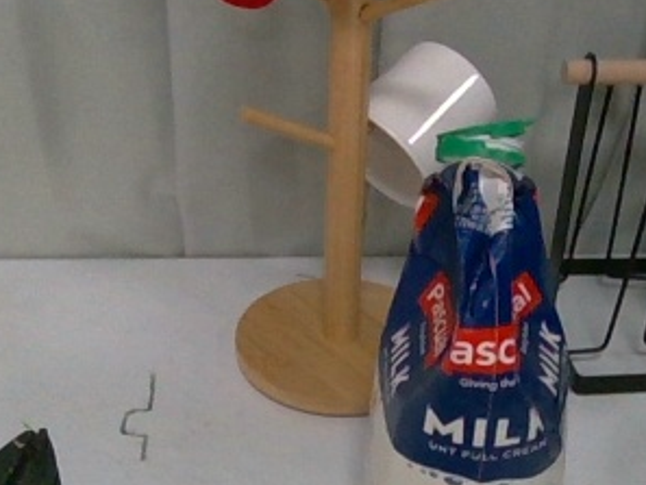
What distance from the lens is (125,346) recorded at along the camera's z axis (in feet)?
1.750

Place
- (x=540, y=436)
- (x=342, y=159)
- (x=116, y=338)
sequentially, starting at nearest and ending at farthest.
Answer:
(x=540, y=436), (x=342, y=159), (x=116, y=338)

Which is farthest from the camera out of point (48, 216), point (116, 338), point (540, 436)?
point (48, 216)

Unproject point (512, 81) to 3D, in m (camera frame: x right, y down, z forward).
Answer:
(0.116, -0.099, 0.536)

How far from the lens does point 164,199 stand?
1.911ft

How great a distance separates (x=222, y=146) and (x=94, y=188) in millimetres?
94

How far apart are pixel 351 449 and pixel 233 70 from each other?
0.755 ft

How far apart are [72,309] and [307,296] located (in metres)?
0.155

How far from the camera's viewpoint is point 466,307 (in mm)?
269

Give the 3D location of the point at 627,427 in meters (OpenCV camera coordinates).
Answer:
(0.169, 0.103, 0.479)

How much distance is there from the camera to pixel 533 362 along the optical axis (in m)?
0.280

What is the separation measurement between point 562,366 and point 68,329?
35.0 centimetres

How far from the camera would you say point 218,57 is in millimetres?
513

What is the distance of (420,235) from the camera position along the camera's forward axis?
0.311 m

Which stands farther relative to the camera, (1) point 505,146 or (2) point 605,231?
(2) point 605,231

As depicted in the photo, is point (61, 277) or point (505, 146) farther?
point (61, 277)

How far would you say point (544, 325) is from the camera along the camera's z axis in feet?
0.925

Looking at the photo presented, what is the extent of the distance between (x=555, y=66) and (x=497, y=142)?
0.275 m

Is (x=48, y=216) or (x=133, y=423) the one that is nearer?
(x=133, y=423)

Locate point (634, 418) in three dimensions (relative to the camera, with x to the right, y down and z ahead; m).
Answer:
(0.174, 0.099, 0.485)

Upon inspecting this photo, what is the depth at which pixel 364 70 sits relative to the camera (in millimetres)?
434

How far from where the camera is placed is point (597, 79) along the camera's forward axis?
46.5 cm

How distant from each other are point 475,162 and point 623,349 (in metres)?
0.301
